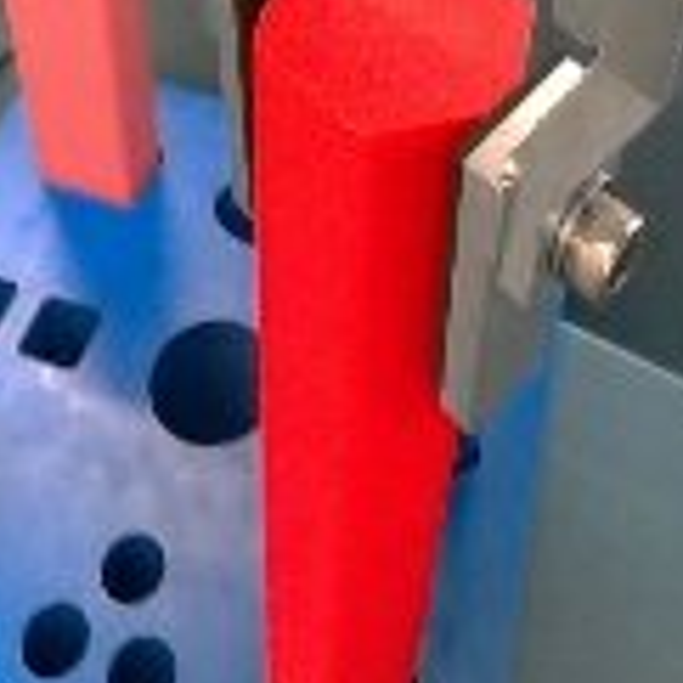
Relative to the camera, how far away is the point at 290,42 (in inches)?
5.08

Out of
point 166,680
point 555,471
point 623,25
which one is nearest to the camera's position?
point 623,25

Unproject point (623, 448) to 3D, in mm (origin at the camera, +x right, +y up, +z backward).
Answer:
(112, -32, -349)

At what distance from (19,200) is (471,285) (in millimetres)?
256

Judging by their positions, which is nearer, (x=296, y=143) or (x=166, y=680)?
(x=296, y=143)

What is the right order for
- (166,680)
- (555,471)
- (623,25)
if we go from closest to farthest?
(623,25) → (166,680) → (555,471)

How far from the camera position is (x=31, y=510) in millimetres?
263

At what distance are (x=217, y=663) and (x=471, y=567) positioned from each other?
0.08 metres

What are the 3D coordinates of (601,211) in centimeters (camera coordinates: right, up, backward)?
(3.4, 1.2, -11.5)

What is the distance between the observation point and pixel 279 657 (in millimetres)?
212

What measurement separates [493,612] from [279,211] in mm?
143

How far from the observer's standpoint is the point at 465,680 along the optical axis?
0.783ft

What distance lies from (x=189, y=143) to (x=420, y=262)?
0.797 feet

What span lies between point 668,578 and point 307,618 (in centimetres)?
18.2

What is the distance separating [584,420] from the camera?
14.02 inches

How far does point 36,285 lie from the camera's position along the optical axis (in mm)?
314

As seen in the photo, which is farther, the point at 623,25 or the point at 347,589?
the point at 347,589

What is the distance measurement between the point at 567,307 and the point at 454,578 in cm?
15.6

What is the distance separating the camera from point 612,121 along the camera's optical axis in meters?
0.12

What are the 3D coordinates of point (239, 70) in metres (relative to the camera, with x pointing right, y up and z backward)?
(-0.017, 0.033, -0.148)

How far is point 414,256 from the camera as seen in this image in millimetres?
132

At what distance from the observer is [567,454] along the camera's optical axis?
34.7 centimetres

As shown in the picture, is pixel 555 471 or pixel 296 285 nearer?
pixel 296 285
